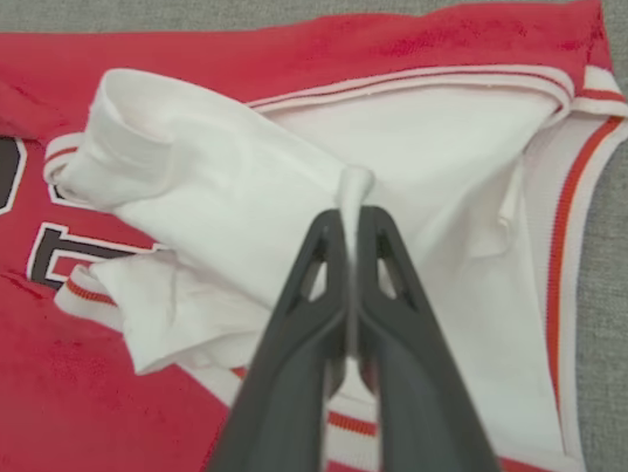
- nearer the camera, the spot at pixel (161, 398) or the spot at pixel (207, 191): The spot at pixel (207, 191)
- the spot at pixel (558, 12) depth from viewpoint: 0.171 meters
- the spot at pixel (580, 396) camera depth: 0.160 meters
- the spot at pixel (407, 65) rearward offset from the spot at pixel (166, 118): 0.024 meters
